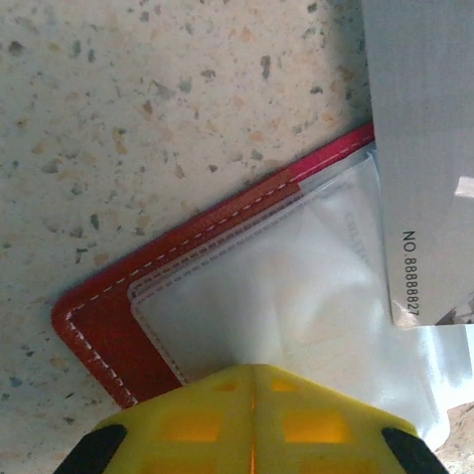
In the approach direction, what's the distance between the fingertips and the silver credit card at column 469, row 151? ~16 millimeters
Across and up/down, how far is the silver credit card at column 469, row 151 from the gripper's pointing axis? Right: 46 millimeters; up: 52 millimeters
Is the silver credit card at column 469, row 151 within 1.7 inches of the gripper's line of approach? No
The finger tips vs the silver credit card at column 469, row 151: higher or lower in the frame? Lower
